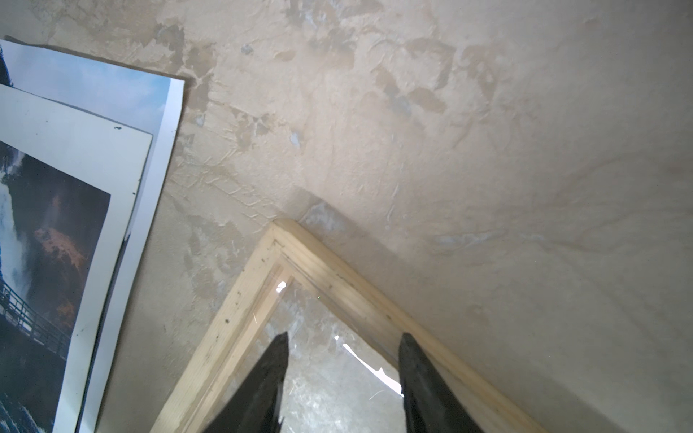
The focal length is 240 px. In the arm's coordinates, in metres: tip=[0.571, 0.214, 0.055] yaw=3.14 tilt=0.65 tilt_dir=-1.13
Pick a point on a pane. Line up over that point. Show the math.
Pane: at (335, 397)
Going straight down, the gripper lands at: (352, 335)
Offset right in the picture ≈ -0.013 m
Offset up in the picture ≈ -0.035 m
Picture right, in the arm's axes = (cos(yaw), sin(yaw)) = (cos(3.14), sin(3.14)) = (-1.000, 0.002)
Picture up, in the arm's axes = (-sin(yaw), cos(yaw)) = (-0.002, -1.000)
Move = offset right × picture right + offset up × picture up = -0.013 × (-1.000, 0.002) + (-0.035) × (-0.002, -1.000) = (0.013, 0.035) m
New position = tip + move = (0.571, 0.214) + (0.013, 0.035) = (0.584, 0.249) m
Length of the move = √(0.013² + 0.035²) = 0.037 m
Lined up already (within 0.02 m)? 0.037 ≥ 0.02, so no
